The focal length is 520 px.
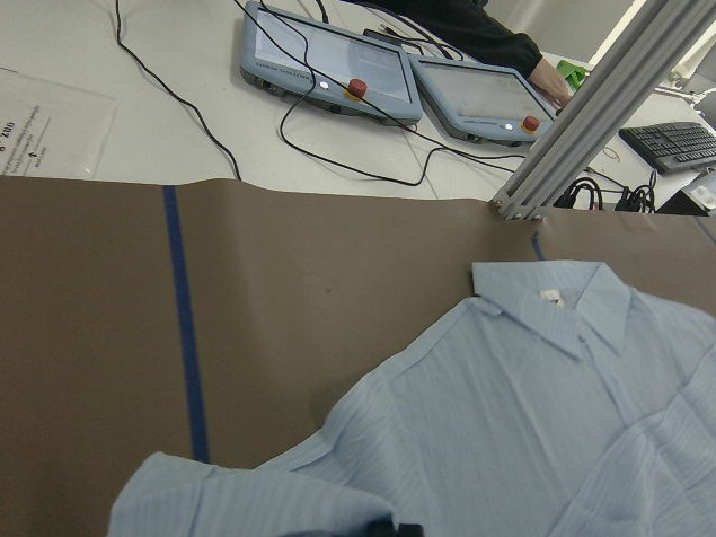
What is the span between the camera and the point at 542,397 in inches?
18.28

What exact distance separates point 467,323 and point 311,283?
0.15m

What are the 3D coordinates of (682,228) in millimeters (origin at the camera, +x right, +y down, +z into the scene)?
(492, -61, 792)

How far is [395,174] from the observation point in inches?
30.81

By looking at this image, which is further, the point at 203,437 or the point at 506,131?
the point at 506,131

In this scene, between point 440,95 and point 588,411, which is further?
point 440,95

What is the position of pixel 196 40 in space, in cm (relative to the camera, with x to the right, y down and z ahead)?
(-24.7, -35.0, 80.6)

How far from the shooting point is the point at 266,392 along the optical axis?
368mm

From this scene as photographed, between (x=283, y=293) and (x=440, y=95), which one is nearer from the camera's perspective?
(x=283, y=293)

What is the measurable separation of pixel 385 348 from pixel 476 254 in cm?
18.2

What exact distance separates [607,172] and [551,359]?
2.328 ft

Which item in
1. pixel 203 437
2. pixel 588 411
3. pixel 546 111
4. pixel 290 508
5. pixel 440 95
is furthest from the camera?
pixel 546 111

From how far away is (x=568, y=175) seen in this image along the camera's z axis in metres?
0.58

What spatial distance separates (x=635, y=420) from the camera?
490 millimetres

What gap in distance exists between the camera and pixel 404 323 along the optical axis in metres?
0.46

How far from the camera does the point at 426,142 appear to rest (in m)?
0.87

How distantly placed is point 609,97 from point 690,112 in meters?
1.33

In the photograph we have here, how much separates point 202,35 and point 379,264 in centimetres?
55.0

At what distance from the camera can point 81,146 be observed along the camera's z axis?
0.58 metres

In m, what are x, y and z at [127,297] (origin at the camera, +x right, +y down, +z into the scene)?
(-0.164, 0.021, 0.374)

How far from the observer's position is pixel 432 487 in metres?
0.37

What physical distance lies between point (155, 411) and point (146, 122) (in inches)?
17.32

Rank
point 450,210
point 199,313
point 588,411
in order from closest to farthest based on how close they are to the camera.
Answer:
point 199,313 → point 588,411 → point 450,210
